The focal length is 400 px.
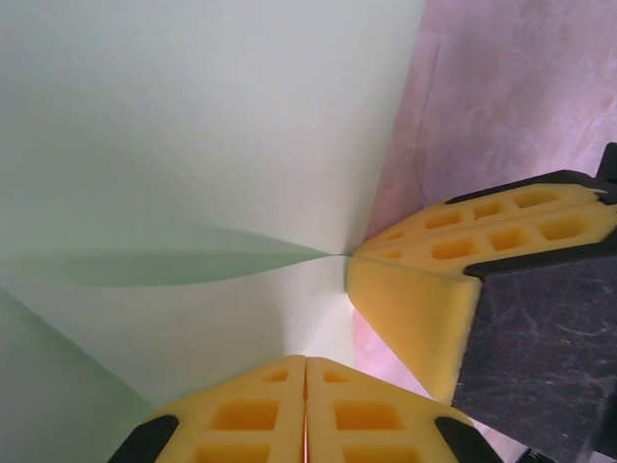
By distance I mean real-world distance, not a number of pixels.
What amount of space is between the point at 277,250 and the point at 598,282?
0.066 meters

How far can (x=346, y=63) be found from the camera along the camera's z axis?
9.5 cm

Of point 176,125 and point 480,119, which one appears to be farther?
point 480,119

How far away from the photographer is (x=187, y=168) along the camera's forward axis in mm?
77

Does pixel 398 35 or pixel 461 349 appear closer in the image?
pixel 461 349

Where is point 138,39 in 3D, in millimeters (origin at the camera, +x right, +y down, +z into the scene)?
(-28, -32, 65)

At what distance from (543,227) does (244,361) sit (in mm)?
76

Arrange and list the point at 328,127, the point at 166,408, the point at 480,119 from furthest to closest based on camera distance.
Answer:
the point at 480,119 → the point at 328,127 → the point at 166,408

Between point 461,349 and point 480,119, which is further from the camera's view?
point 480,119

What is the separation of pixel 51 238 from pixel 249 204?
39 millimetres

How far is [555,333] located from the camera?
3.01 inches

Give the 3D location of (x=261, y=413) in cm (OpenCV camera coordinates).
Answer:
(-0.9, 3.3, 7.2)

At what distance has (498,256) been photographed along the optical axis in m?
0.082

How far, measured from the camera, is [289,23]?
82mm

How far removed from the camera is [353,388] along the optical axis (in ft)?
0.244

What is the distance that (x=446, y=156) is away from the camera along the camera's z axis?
0.134m

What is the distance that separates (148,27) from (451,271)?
2.84 inches

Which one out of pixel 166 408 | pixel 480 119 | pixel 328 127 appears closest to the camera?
pixel 166 408

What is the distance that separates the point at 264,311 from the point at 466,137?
0.308 feet

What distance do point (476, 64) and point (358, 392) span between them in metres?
0.113

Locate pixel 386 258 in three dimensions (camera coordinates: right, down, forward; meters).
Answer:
(0.020, 0.007, 0.099)

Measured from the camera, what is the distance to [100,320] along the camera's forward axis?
0.073 m

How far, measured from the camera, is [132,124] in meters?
0.068
